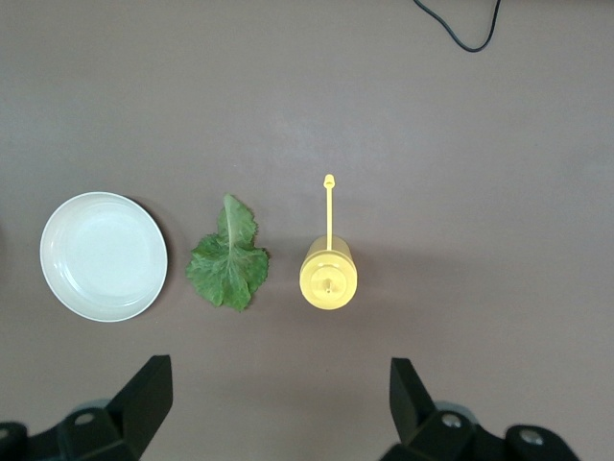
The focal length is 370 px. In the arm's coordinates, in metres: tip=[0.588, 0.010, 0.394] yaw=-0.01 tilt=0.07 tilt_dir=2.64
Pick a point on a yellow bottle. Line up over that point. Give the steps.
Yellow bottle: pixel (329, 276)
Spot straight below the gripper: (311, 270)
Error right in the picture ≈ 0.019 m
Error up in the picture ≈ -0.005 m
Picture right, in the arm's axes = (cos(yaw), sin(yaw)) = (cos(-0.01), sin(-0.01)) = (1.000, -0.010)
Picture up, in the arm's axes = (-sin(yaw), cos(yaw)) = (0.010, 1.000)
Move = error right × picture right + error up × picture up = 0.019 × (1.000, -0.010) + (-0.005) × (0.010, 1.000) = (0.019, -0.005) m
Target = tip + move = (0.588, 0.010) + (0.019, -0.005) = (0.607, 0.005) m
Distance to move = √(0.019² + (-0.005)²) = 0.01965 m
Lined up already (within 0.02 m)? 0.01965 < 0.02, so yes
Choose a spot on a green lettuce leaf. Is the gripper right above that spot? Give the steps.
Green lettuce leaf: pixel (226, 269)
Spot straight below the gripper: (311, 270)
Error right in the picture ≈ -0.134 m
Error up in the picture ≈ -0.025 m
Picture right, in the arm's axes = (cos(yaw), sin(yaw)) = (cos(-0.01), sin(-0.01)) = (1.000, -0.010)
Picture up, in the arm's axes = (-sin(yaw), cos(yaw)) = (0.010, 1.000)
Move = error right × picture right + error up × picture up = -0.134 × (1.000, -0.010) + (-0.025) × (0.010, 1.000) = (-0.134, -0.024) m
Target = tip + move = (0.588, 0.010) + (-0.134, -0.024) = (0.454, -0.014) m
Distance to move = √((-0.134)² + (-0.024)²) = 0.136 m
Lined up (within 0.02 m)? 0.136 ≥ 0.02, so no
